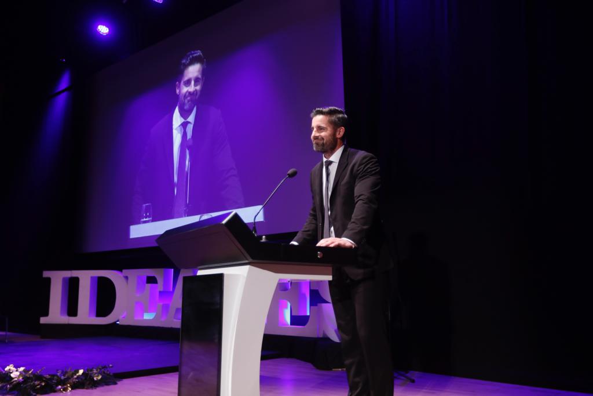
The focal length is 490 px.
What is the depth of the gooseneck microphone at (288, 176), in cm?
225.4
